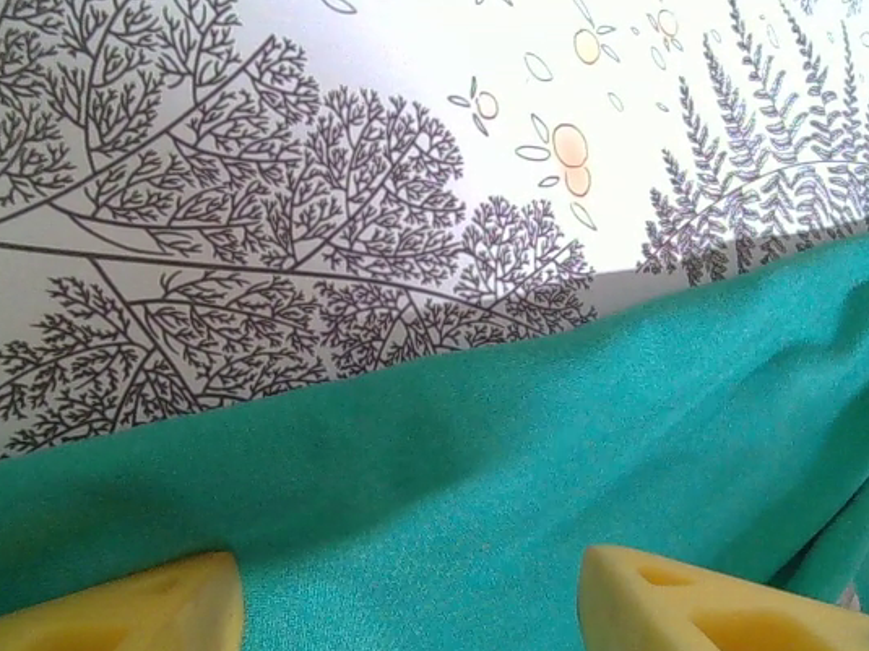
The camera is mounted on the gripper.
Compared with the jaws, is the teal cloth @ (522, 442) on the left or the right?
I'm going with right.

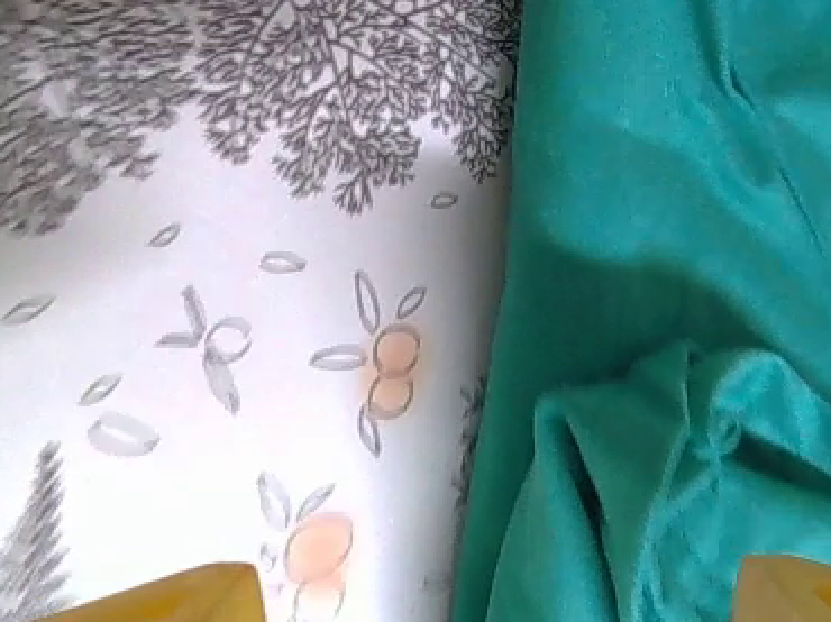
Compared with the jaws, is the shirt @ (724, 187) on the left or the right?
I'm going with right.

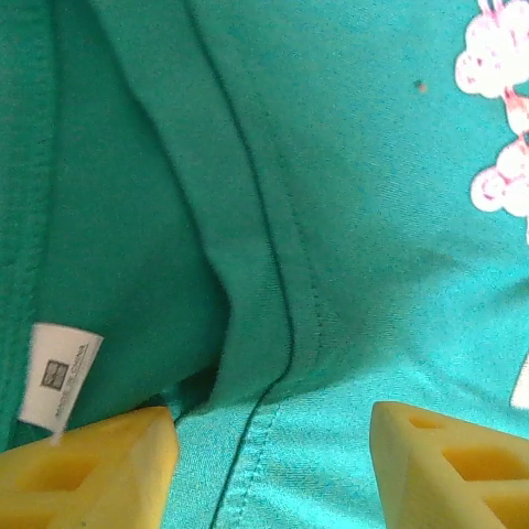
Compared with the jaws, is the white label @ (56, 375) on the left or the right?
I'm going with left.

